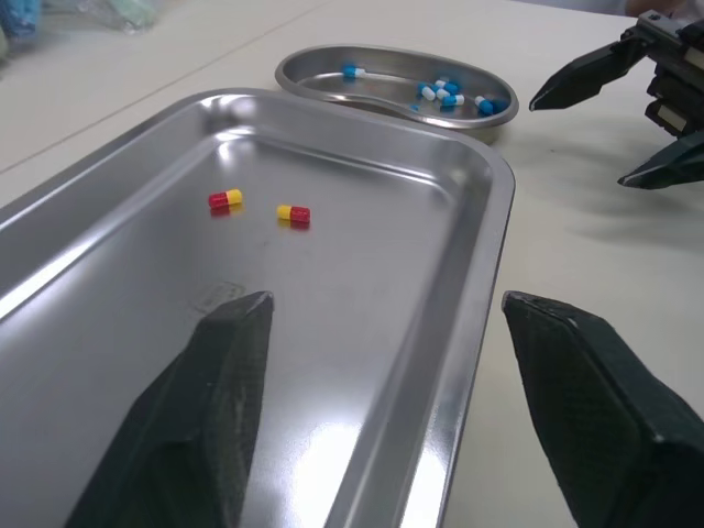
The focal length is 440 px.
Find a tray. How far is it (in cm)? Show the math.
Position in the image: (309, 74)
Opposite edges: (286, 58), (517, 108)
Span in the image = sqrt((517 - 286)^2 + (108 - 58)^2) = 236 px
True span ≈ 17.9 cm
Depth = focal length * true span / span in the image = 440 * 17.9 / 236 = 33.4 cm
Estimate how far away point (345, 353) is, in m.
0.177
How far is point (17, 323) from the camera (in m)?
0.184
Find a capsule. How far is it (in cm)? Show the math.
Position in the image: (226, 198)
Opposite edges: (209, 202), (241, 195)
Span in the image = sqrt((241 - 209)^2 + (202 - 195)^2) = 33 px
True span ≈ 1.8 cm
Depth = focal length * true span / span in the image = 440 * 1.8 / 33 = 24.0 cm
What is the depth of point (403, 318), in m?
0.190
